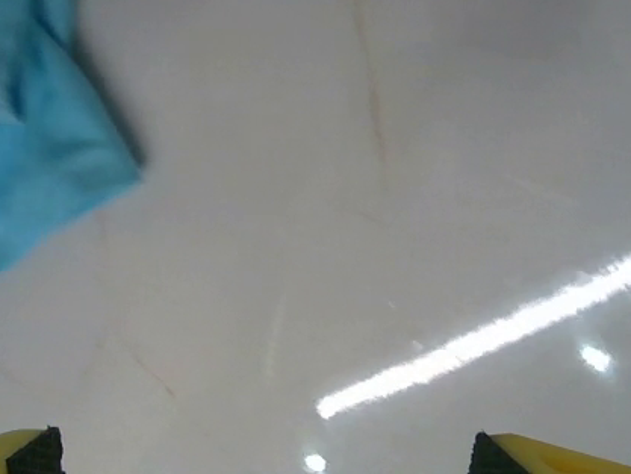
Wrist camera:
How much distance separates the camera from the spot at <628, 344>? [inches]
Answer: 7 inches from the camera.
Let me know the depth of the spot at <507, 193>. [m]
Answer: It's about 0.16 metres away.
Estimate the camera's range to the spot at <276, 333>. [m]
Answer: It's roughly 0.20 metres from the lens.
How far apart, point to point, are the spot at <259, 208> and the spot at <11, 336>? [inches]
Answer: Looks like 5 inches.
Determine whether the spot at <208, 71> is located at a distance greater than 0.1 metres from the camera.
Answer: Yes
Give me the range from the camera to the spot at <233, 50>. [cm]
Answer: About 17 centimetres.
